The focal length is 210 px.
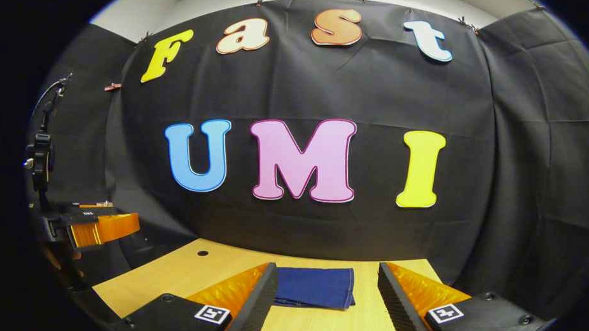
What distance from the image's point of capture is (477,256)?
0.520 m

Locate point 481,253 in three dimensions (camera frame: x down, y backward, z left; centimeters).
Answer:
(42.1, -50.4, -76.9)

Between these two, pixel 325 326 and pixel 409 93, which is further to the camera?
pixel 409 93

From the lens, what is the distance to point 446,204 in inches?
23.59

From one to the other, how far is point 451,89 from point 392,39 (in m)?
0.332

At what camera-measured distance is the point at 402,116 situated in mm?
624

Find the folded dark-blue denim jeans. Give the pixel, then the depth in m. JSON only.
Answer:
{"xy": [315, 287], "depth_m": 0.544}

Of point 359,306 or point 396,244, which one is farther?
point 396,244

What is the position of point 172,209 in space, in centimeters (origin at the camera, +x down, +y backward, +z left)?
(24.3, -89.1, 63.9)

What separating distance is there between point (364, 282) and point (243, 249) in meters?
0.569

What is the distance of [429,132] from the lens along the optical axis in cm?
60.1

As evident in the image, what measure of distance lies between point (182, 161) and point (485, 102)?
1.359 m

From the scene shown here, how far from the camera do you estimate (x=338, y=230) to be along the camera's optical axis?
701mm

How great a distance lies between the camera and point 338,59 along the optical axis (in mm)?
655

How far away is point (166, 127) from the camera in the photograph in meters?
0.816

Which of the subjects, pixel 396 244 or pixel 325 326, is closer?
pixel 325 326

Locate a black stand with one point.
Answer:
(40,161)

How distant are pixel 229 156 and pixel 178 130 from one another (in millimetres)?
315

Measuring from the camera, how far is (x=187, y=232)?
949 mm
